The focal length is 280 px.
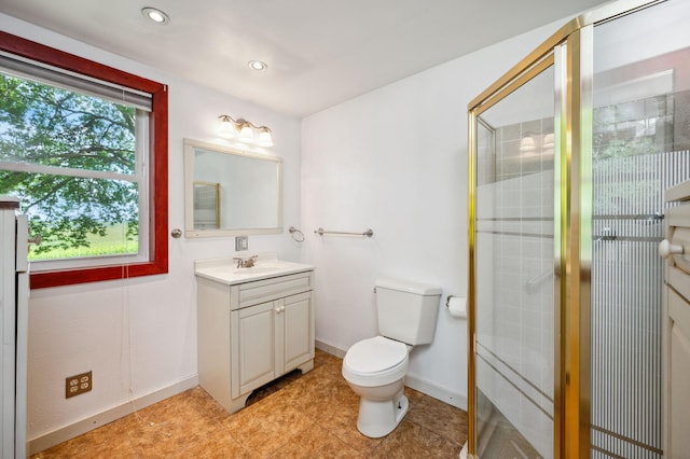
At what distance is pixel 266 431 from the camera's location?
1.62 meters

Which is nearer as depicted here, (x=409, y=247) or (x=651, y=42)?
(x=651, y=42)

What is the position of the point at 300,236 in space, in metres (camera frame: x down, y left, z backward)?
(0.07, 0.45, -2.82)

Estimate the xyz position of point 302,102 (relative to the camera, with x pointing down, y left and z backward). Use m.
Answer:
(-1.11, 0.37, -2.44)

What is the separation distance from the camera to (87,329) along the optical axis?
163 centimetres

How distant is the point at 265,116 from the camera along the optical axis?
252cm

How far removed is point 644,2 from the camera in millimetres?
717

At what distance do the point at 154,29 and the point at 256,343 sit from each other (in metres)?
1.93

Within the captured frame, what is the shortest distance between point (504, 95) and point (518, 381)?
1193 mm

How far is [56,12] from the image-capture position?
4.54 feet

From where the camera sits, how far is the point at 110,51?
169 cm

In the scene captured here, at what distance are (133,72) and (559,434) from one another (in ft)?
9.10

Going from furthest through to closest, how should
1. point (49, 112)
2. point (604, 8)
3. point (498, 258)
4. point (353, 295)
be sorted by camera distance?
point (353, 295) → point (49, 112) → point (498, 258) → point (604, 8)

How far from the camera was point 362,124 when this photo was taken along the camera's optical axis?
2.31 metres

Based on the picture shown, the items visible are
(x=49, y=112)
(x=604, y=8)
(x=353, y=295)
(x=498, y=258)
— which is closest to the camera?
(x=604, y=8)

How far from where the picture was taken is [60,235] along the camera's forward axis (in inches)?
63.4

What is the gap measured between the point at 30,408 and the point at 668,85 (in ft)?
9.82

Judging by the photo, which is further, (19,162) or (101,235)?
(101,235)

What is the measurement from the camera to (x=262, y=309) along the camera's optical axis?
190 centimetres

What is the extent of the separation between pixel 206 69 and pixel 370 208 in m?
1.52

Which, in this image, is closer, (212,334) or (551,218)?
(551,218)

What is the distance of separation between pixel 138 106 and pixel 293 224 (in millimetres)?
1489

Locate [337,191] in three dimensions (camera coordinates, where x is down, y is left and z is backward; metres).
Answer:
(-0.35, 0.06, -2.52)
